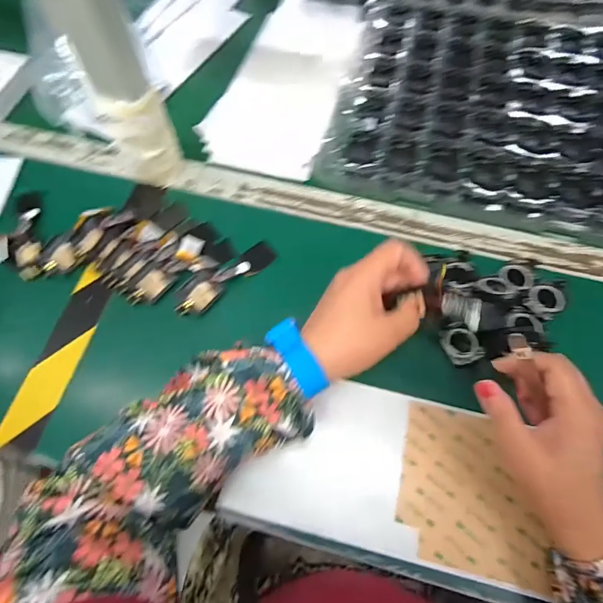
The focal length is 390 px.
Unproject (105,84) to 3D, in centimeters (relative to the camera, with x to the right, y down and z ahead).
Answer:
(-16.8, -18.6, 33.1)

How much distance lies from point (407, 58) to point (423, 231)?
26.3 cm

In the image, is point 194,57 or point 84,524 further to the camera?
point 194,57

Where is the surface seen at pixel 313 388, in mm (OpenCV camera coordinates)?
(8, 59, 265)

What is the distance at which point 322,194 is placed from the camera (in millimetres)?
445

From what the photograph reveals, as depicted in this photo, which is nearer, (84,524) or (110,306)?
(84,524)

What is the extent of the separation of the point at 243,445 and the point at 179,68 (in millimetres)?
528

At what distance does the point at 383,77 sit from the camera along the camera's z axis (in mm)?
499

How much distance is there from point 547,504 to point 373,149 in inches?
14.64

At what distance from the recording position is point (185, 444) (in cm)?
25.7

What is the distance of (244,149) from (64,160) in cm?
21.5

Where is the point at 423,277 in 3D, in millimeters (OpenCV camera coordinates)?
(94, -19, 299)

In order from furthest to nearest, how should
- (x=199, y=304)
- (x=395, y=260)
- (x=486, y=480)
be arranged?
(x=199, y=304), (x=486, y=480), (x=395, y=260)

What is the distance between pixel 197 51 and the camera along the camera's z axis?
1.860ft

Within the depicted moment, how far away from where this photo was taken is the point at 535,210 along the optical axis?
16.41 inches

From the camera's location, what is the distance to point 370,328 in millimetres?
265

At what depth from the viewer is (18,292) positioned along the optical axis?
45.8 centimetres

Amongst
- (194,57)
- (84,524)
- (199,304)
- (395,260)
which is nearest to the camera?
(84,524)

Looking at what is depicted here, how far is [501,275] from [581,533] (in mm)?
227

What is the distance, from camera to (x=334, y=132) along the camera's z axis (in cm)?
44.7

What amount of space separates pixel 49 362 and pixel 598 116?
67.5cm

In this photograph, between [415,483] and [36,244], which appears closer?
[415,483]

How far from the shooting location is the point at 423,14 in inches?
21.44
